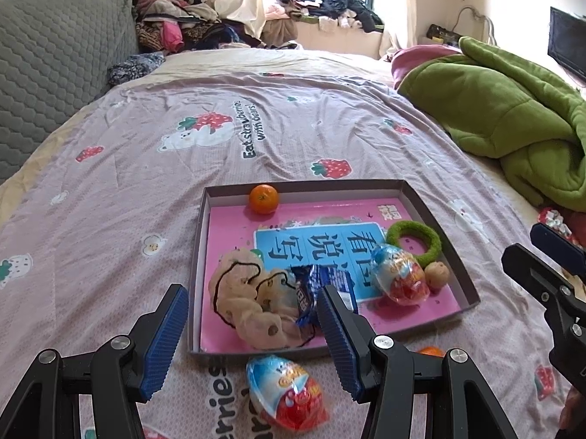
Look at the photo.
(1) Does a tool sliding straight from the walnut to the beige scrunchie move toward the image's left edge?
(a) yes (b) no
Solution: (a)
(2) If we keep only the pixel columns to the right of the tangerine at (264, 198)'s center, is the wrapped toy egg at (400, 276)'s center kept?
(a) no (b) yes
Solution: (b)
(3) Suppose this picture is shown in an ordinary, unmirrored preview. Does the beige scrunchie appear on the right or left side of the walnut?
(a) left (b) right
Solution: (a)
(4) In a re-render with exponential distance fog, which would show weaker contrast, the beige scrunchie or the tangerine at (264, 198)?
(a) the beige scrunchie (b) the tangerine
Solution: (b)
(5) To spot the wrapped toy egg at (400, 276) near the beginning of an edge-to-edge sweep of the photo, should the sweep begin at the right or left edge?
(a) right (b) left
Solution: (a)
